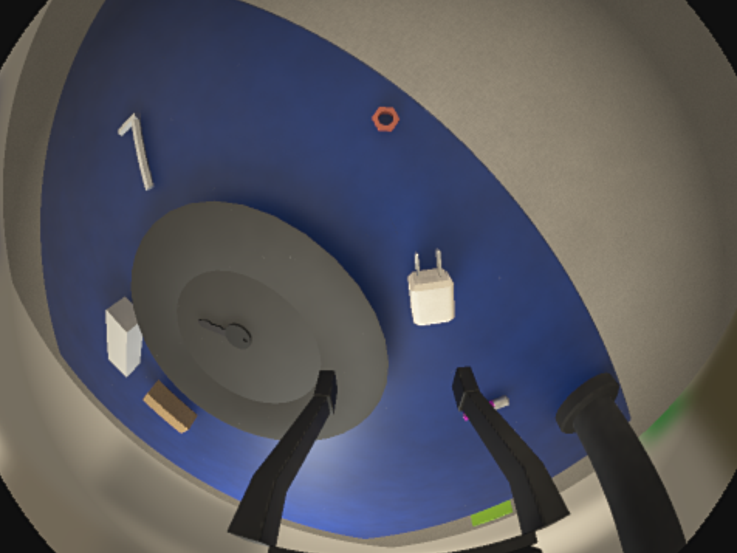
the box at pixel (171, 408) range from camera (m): 0.229
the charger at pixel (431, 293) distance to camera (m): 0.141
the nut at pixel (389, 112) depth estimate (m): 0.121
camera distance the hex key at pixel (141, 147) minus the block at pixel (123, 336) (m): -0.045
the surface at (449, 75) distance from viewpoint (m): 0.617
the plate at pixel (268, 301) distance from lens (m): 0.172
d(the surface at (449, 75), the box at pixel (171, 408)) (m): 1.014
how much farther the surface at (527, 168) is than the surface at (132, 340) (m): 0.527
